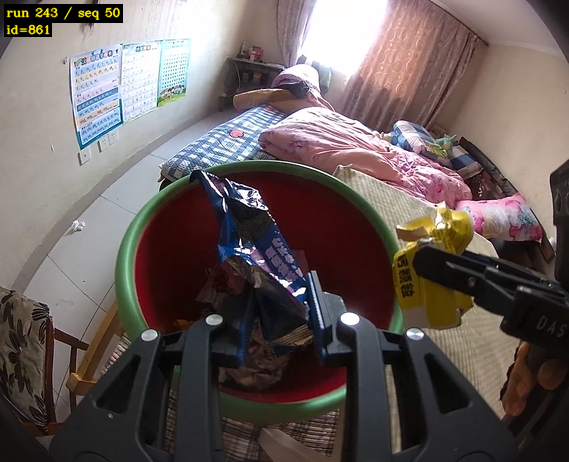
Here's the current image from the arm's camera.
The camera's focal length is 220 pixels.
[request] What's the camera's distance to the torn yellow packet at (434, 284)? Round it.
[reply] 10 centimetres.
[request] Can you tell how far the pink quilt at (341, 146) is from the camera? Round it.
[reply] 94 centimetres.
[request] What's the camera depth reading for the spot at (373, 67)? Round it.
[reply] 192 centimetres.
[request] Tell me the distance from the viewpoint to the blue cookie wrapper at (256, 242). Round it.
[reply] 12 centimetres.
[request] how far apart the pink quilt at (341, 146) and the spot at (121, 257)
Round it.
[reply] 99 centimetres.
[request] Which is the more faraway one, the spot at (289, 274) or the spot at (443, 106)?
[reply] The spot at (443, 106).
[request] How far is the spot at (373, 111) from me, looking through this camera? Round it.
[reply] 231 centimetres.
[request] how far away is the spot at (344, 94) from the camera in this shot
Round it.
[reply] 225 centimetres.
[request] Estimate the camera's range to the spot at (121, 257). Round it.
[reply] 11 centimetres.
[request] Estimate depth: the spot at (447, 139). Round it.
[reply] 142 centimetres.
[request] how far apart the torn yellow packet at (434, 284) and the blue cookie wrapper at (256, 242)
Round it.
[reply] 11 centimetres.
